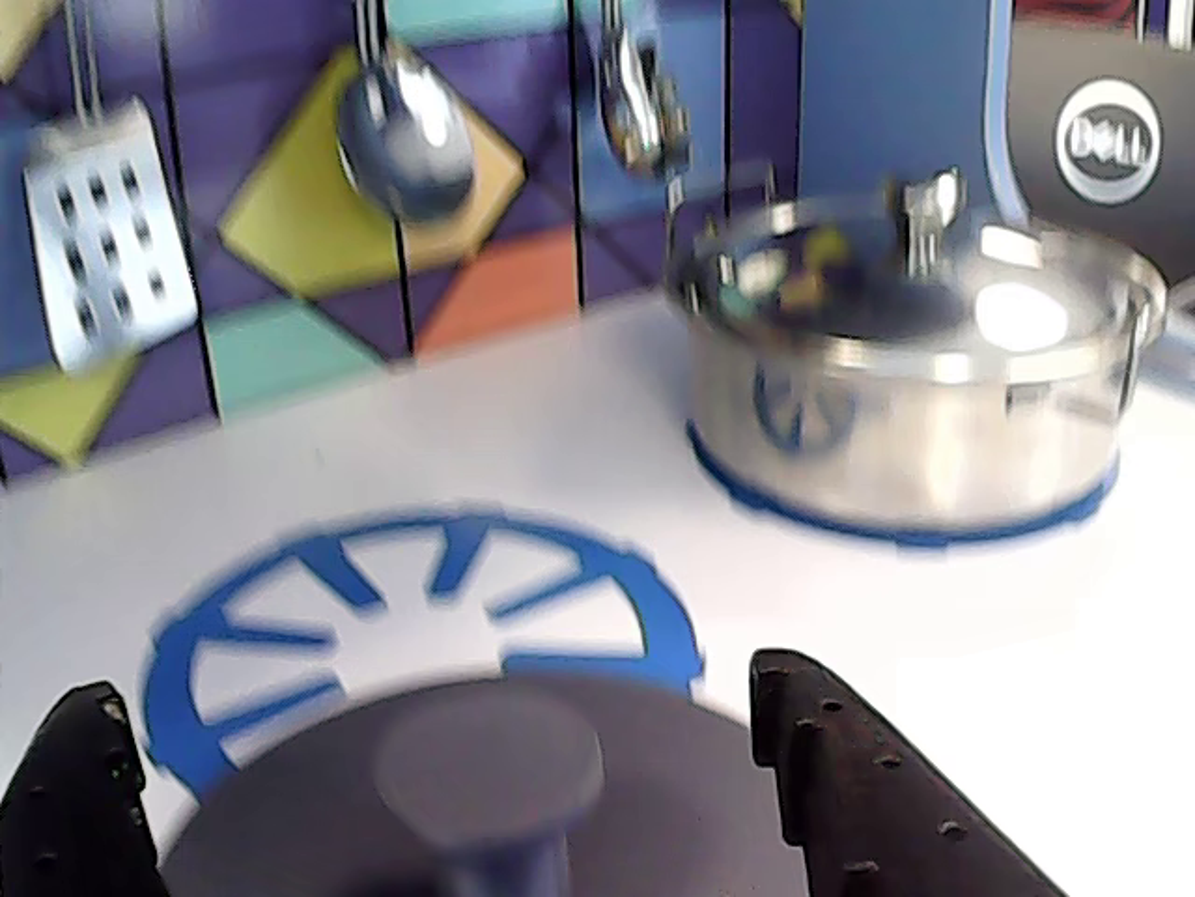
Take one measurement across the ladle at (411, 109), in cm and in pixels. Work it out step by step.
Physical span ~ 2.9 cm
Endpoints: (338, 117), (457, 105)
Span in pixels = sqrt((457 - 338)**2 + (117 - 105)**2) = 120 px
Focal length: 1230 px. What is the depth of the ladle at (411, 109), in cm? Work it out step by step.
Distance = focal length * physical span / span in pixels = 1230 * 2.9 / 120 = 29.7 cm
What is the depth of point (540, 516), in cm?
26.0
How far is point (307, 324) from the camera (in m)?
0.31
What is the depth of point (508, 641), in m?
0.22
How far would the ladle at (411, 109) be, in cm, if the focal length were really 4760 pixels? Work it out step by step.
Distance = focal length * physical span / span in pixels = 4760 * 2.9 / 120 = 115.0 cm
